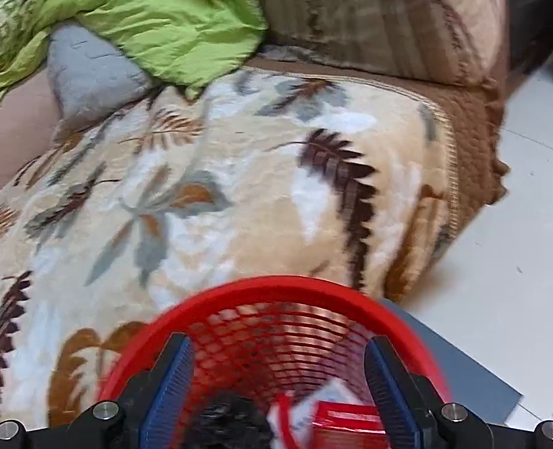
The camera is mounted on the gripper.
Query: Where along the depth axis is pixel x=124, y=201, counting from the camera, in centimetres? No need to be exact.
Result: 37 cm
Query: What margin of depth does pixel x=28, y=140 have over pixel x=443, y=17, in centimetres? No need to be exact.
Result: 36 cm
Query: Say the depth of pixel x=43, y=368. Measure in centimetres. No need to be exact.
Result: 23 cm
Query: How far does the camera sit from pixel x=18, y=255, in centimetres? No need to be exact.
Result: 37 cm
